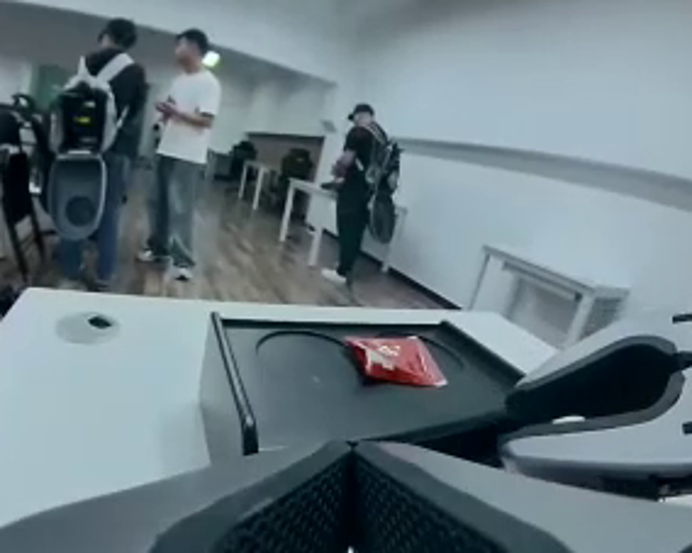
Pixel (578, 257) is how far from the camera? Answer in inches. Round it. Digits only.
87
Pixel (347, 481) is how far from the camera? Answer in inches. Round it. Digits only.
4
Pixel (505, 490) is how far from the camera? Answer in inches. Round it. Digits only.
3
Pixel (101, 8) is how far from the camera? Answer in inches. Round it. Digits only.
114
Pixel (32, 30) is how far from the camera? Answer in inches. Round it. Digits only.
113
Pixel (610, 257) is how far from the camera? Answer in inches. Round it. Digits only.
80
